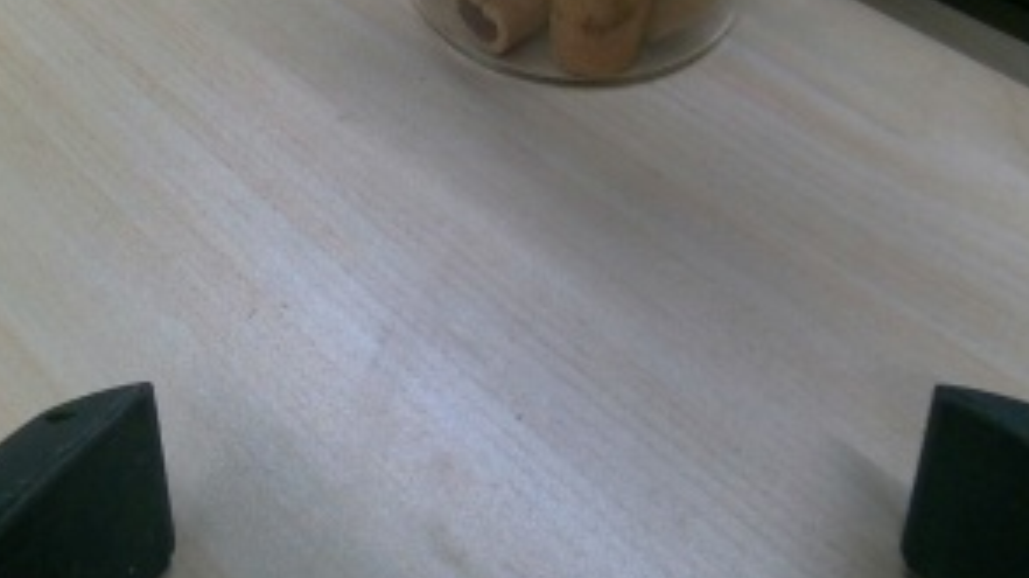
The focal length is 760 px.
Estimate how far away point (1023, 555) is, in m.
0.07
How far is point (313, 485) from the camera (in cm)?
10.0
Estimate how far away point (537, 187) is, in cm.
12.3
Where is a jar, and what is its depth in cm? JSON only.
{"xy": [565, 12], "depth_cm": 12.1}
